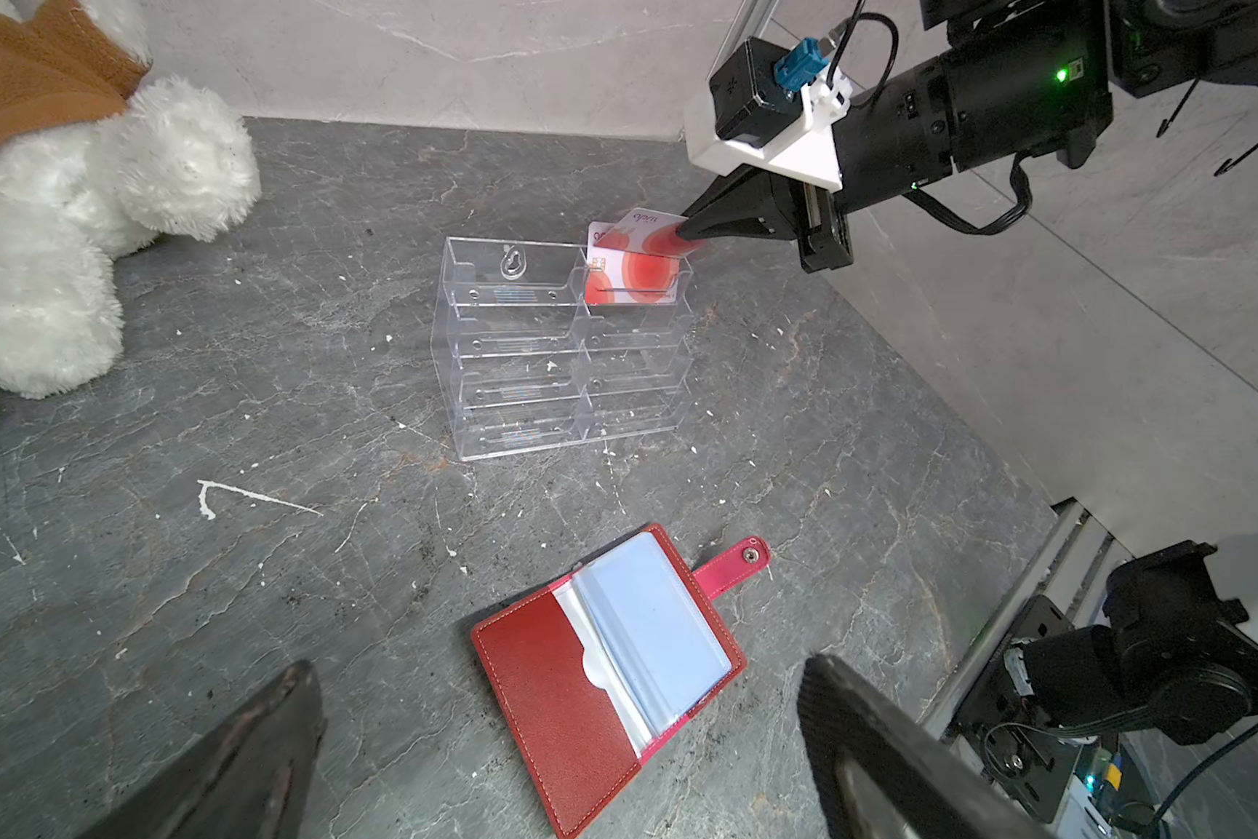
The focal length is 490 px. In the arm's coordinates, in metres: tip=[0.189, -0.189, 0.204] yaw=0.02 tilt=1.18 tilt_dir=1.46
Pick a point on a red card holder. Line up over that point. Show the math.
Red card holder: at (564, 722)
Where the gripper would land: (442, 789)
Offset right in the image ~ 0.061 m
Offset up in the image ~ 0.028 m
Image right, in the arm's axes = (cos(yaw), sin(yaw)) = (cos(0.02), sin(0.02)) = (1.000, 0.020)
Image up, in the arm's axes = (-sin(yaw), cos(yaw)) = (-0.020, 1.000)
Move = offset right * image right + offset up * image up = 0.061 * (1.000, 0.020) + 0.028 * (-0.020, 1.000) = (0.060, 0.029) m
Goal = tip + move = (0.189, -0.189) + (0.060, 0.029) = (0.249, -0.160) m
Distance to move = sqrt(0.060**2 + 0.029**2) = 0.067 m
Lined up before the move (within 0.02 m)? 0.067 >= 0.02, so no
